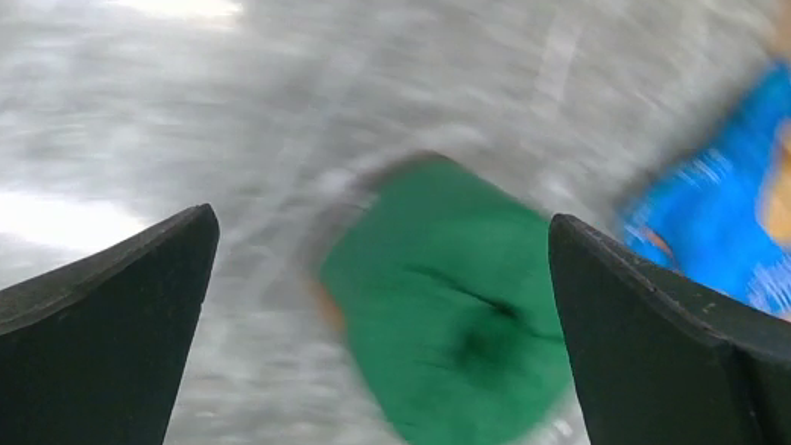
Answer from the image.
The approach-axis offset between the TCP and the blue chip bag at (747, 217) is 5 inches.
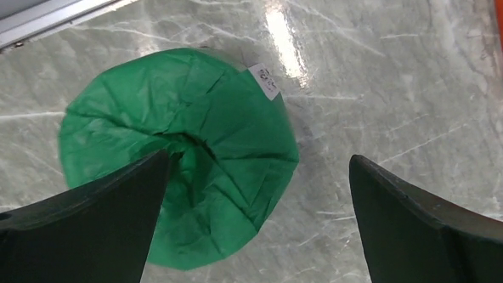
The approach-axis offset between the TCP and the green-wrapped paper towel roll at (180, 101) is 1 inch.
